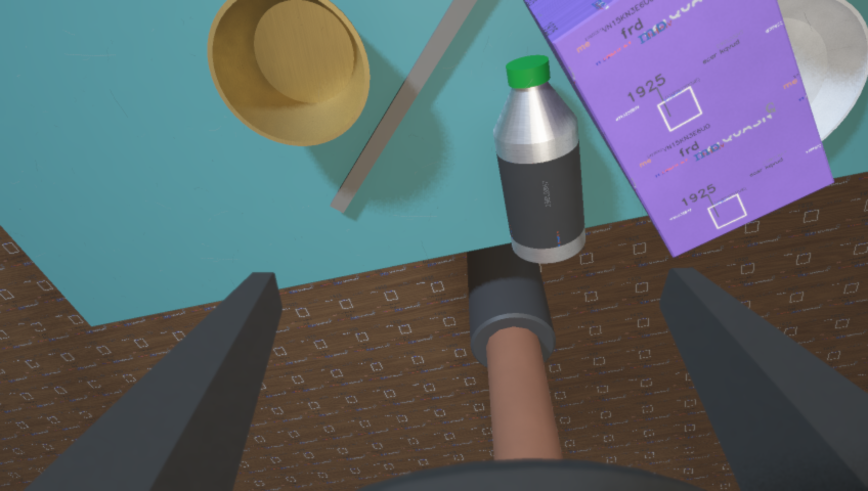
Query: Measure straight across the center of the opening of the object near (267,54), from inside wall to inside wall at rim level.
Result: 0.103 meters
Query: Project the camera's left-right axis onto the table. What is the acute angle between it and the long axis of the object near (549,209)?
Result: 77°
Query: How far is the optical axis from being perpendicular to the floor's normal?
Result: 55°
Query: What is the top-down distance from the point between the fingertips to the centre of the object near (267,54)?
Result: 0.117 meters
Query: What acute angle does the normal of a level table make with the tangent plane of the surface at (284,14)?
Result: 90°
